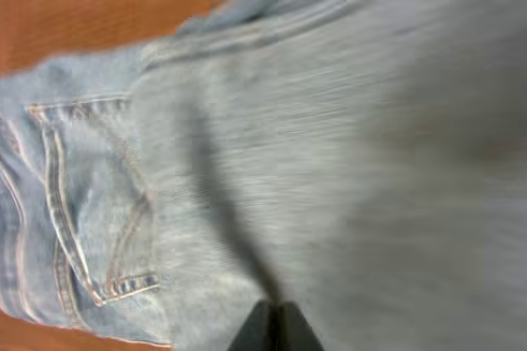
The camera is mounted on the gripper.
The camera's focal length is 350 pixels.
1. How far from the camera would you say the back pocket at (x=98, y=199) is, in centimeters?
About 23.6 centimeters.
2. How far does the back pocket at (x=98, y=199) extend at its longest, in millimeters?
About 134 millimeters.
